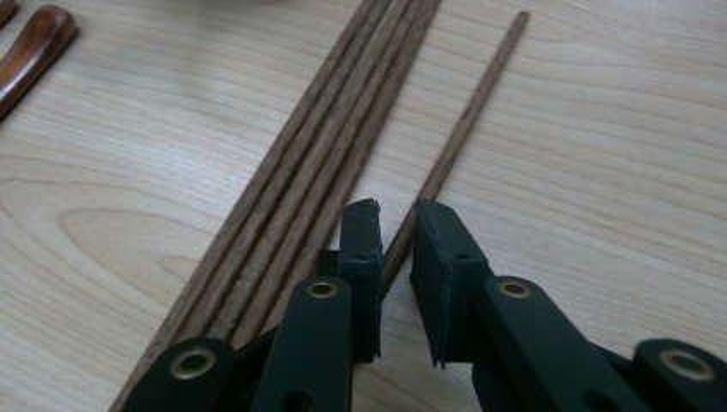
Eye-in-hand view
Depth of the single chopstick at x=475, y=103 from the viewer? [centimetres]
roughly 13.3 cm

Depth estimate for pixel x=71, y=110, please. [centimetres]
roughly 13.4 cm

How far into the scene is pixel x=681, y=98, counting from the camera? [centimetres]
roughly 13.3 cm

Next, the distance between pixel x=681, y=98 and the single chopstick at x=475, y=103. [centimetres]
roughly 7.5 cm

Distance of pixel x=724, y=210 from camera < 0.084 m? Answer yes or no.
no

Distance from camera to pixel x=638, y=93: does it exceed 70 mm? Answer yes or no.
yes

